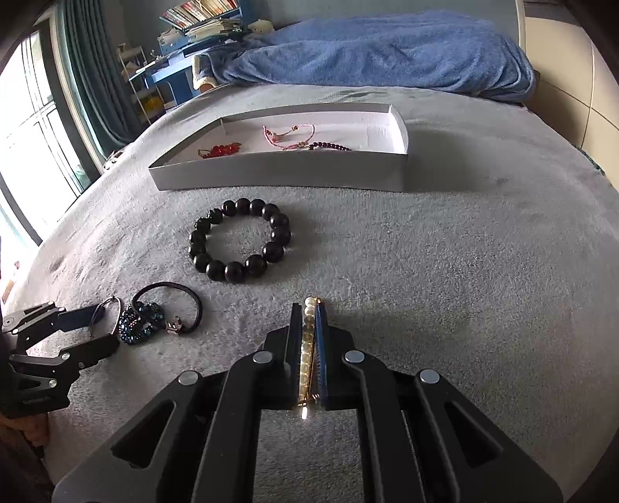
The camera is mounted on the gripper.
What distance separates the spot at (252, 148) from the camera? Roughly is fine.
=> About 30 cm
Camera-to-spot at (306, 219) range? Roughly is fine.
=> About 18 cm
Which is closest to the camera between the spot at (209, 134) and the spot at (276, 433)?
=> The spot at (276, 433)
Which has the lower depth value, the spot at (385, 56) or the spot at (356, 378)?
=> The spot at (356, 378)
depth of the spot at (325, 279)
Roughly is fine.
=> About 15 cm
